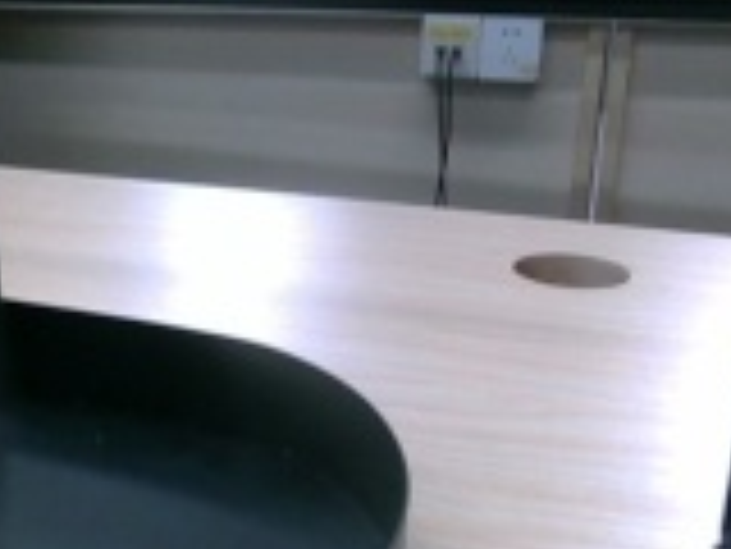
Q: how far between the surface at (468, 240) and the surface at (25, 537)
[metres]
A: 0.299 m
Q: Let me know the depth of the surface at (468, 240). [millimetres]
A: 486 mm
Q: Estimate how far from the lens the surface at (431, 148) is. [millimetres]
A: 1473 mm
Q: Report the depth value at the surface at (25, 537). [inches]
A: 8.9 in
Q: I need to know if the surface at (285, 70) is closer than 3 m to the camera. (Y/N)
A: Y
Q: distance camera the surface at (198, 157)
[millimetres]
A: 1564 mm
